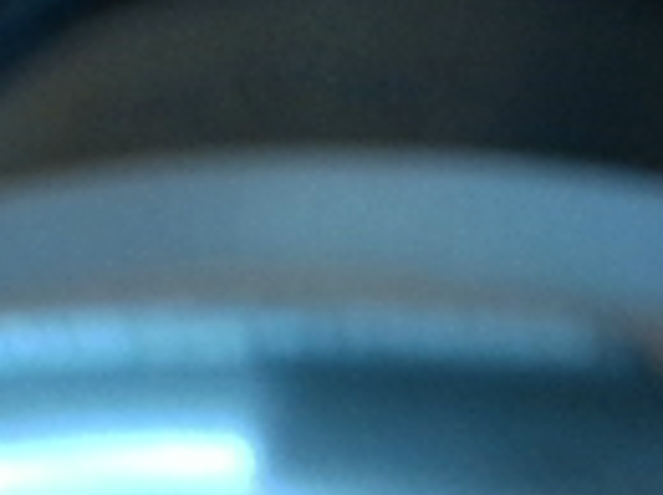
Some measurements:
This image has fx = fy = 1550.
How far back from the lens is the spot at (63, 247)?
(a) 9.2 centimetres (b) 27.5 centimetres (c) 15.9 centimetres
(a) 9.2 centimetres
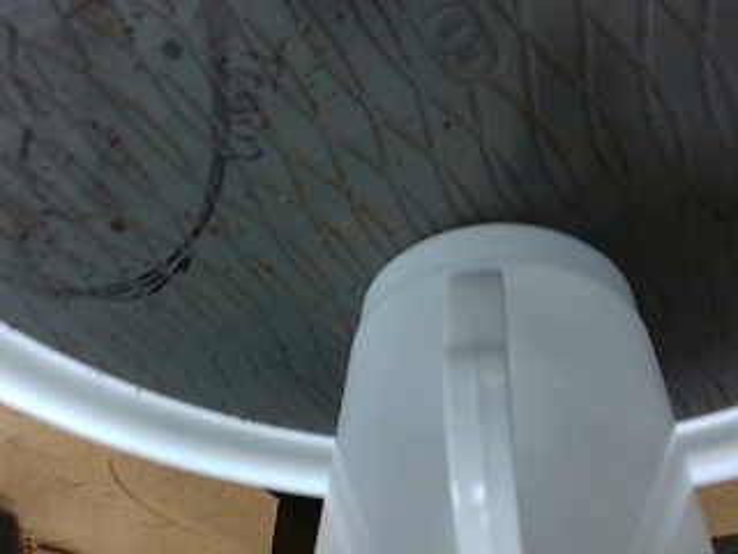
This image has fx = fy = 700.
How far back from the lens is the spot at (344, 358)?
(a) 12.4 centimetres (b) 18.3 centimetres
(b) 18.3 centimetres
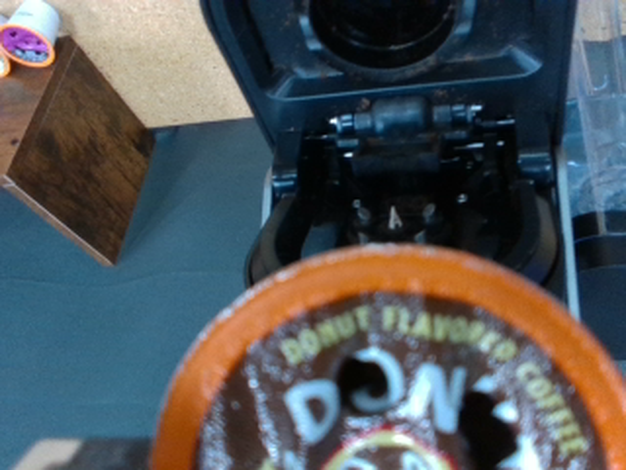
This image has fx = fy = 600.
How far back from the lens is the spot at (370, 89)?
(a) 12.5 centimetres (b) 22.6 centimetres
(b) 22.6 centimetres
